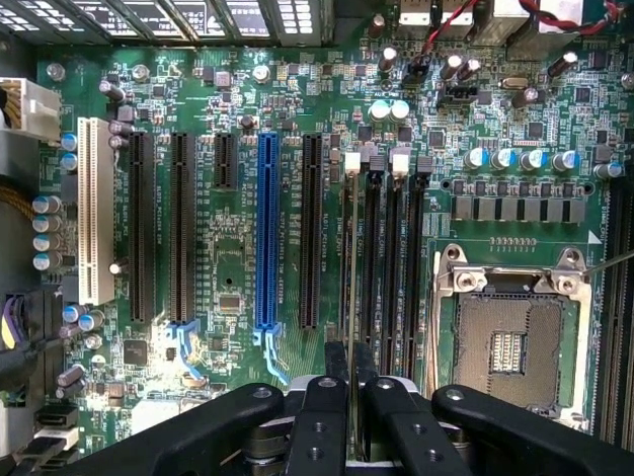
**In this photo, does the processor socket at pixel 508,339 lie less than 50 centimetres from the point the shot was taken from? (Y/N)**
Y.

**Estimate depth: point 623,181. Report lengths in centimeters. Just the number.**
17.8

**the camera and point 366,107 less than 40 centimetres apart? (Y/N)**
Y.

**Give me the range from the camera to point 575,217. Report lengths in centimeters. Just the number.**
17.9

